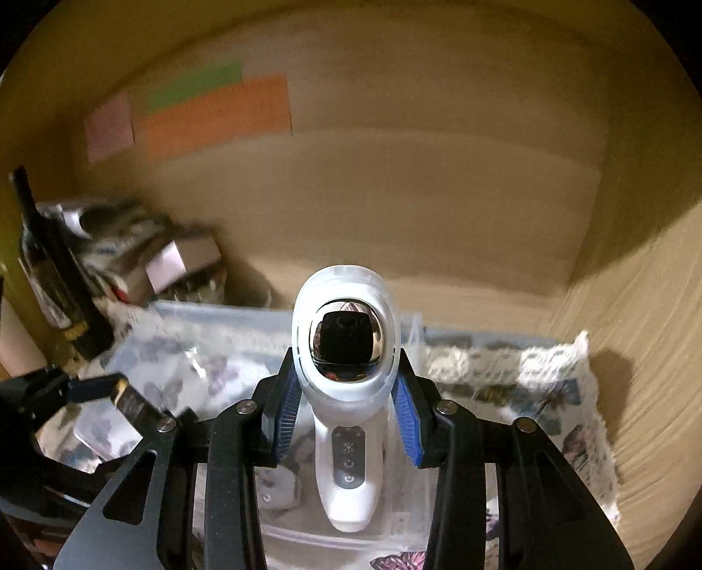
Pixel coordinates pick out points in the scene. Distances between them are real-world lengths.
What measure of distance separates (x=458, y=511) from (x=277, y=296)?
327 millimetres

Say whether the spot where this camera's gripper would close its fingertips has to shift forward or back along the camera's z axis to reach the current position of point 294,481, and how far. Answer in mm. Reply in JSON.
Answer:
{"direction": "forward", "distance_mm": 31}

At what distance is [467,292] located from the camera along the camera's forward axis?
0.283 m

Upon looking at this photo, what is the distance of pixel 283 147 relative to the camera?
0.230 meters

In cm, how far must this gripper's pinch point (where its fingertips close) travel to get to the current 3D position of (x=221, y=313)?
13.7

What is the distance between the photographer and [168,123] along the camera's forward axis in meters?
0.223

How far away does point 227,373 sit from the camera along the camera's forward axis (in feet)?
0.810

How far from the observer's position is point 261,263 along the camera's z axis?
32.1 cm

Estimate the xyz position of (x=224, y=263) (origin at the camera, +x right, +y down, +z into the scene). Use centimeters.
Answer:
(-15.6, -3.6, 33.1)

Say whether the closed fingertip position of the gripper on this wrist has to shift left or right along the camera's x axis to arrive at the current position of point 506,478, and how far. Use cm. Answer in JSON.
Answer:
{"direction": "right", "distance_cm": 4.5}

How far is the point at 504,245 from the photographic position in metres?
0.239

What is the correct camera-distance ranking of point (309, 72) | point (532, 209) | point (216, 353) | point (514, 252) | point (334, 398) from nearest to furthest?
point (334, 398), point (309, 72), point (532, 209), point (514, 252), point (216, 353)

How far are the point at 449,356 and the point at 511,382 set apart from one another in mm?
70

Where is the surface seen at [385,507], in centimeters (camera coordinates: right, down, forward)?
(2.9, 15.1, 14.3)

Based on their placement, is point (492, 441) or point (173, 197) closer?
point (492, 441)

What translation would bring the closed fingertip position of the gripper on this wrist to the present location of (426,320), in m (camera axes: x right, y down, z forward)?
(0.100, -0.001, 0.190)

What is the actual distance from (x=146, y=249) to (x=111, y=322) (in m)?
0.132

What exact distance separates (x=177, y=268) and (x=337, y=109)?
228 mm

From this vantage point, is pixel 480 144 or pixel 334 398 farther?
pixel 480 144

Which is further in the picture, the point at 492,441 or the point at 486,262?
the point at 486,262

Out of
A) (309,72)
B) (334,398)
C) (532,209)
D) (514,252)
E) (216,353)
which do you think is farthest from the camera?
(216,353)

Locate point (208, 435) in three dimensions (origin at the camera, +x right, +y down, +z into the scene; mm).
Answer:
(-42, 45, 68)

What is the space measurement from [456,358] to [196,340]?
27.7 centimetres

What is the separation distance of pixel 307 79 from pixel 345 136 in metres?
0.066

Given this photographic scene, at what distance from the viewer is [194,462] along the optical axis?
63 mm

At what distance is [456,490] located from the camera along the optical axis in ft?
0.146

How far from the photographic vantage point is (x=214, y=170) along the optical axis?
25.6 cm
